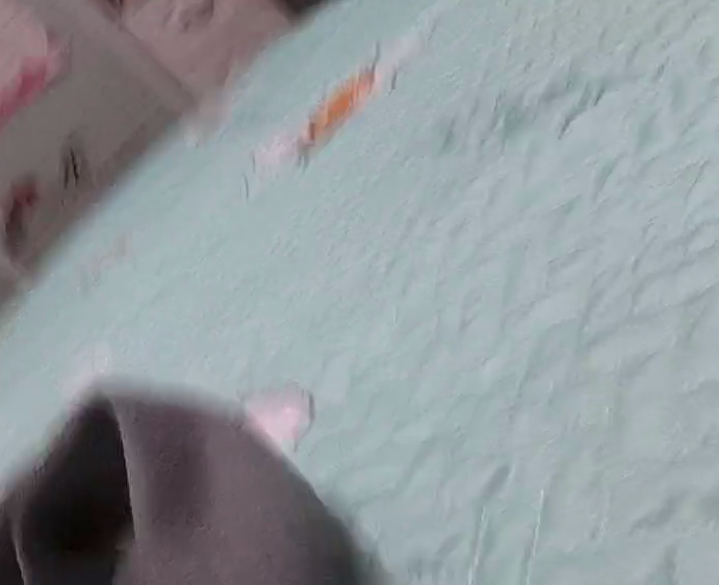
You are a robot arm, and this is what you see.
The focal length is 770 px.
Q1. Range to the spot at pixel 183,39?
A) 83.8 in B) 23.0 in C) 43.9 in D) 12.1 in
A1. A

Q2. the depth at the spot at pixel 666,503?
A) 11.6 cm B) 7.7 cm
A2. A

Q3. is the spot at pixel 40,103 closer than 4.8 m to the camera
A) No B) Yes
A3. B

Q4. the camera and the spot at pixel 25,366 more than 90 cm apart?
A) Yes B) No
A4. B

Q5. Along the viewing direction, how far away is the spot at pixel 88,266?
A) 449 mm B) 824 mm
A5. B

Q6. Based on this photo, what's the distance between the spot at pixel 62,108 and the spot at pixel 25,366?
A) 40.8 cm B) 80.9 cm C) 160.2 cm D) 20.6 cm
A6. C

